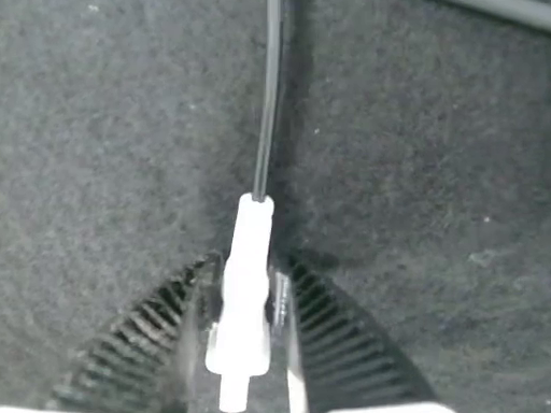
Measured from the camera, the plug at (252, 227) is 113 mm away.
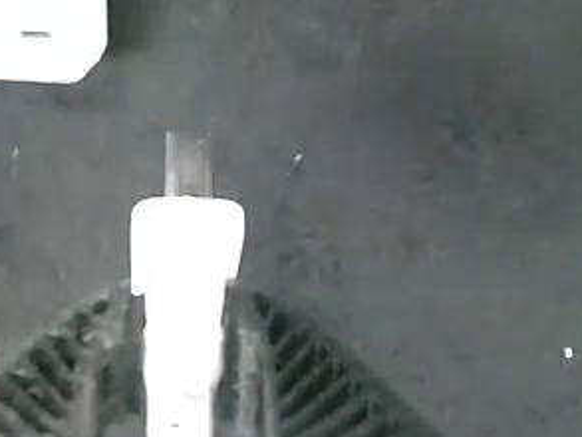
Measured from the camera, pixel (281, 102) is 179 mm away.
